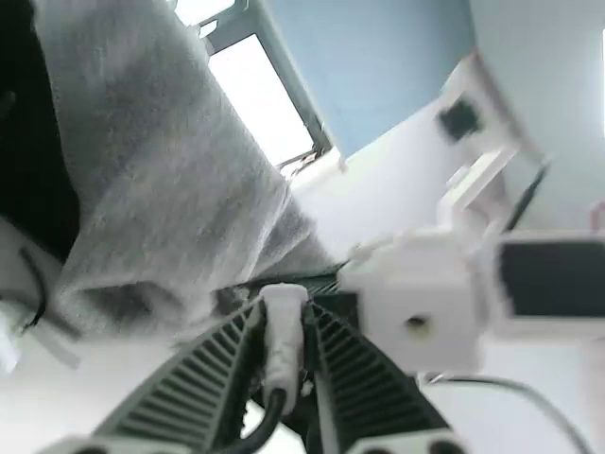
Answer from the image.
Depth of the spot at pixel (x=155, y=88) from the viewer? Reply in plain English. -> Its depth is about 37.0 centimetres.
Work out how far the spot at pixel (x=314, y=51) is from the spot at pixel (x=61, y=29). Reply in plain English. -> approx 155.6 centimetres
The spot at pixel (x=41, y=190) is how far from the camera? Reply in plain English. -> About 41.6 centimetres.
